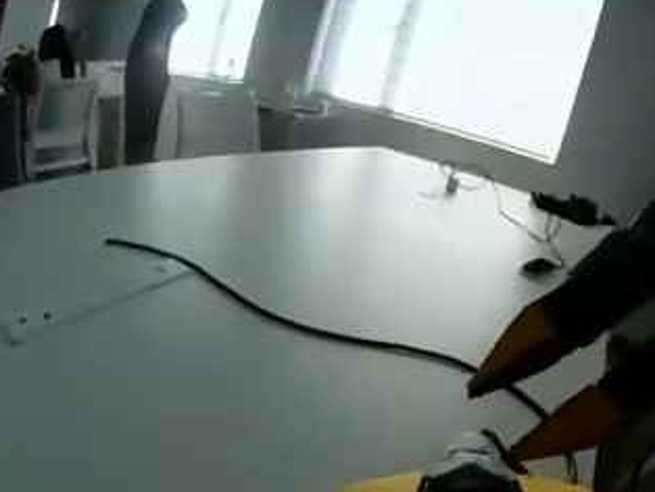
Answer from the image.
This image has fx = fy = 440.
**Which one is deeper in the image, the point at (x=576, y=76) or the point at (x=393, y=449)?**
point at (x=576, y=76)

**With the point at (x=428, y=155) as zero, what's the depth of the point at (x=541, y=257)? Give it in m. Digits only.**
-1.587

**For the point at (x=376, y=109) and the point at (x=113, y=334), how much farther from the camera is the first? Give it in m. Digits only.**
2.263

